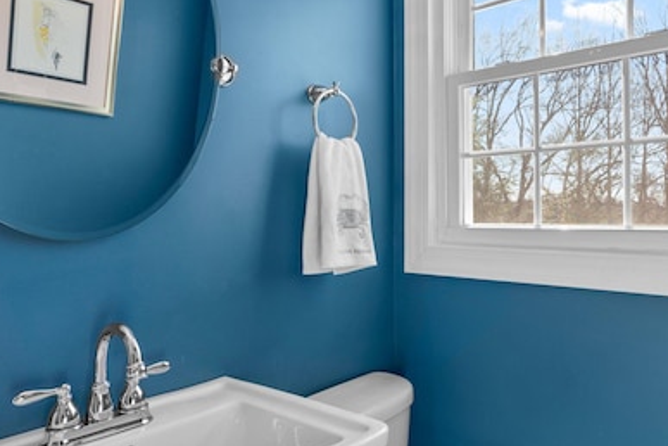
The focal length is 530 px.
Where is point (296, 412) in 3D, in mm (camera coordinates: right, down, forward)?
(-67, 353, 1021)

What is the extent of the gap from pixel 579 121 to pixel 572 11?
11.9 inches

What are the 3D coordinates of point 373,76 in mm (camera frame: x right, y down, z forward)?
(125, -447, 1587)

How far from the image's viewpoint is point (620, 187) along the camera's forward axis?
4.12 feet

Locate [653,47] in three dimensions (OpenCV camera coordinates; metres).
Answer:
(0.77, -0.42, 1.18)

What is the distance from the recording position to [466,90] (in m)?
1.55

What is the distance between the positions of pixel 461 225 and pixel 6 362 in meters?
1.12

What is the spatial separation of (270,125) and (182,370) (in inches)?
23.3

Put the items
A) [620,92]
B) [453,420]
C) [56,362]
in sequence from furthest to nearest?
[453,420] → [620,92] → [56,362]

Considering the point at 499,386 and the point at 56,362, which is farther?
the point at 499,386

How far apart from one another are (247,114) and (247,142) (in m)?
0.06

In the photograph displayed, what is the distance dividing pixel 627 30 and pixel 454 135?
534 millimetres

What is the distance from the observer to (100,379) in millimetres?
985

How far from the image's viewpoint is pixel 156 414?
1.07m

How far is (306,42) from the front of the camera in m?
1.39

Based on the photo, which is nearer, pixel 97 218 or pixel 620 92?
pixel 97 218

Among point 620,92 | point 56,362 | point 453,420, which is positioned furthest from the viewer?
point 453,420

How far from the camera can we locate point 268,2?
1295 millimetres

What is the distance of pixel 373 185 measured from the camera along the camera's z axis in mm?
1596

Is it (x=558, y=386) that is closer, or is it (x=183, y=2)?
(x=183, y=2)

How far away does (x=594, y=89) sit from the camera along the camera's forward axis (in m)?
1.30

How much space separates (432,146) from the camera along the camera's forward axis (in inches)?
61.5

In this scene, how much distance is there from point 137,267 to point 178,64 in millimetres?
418
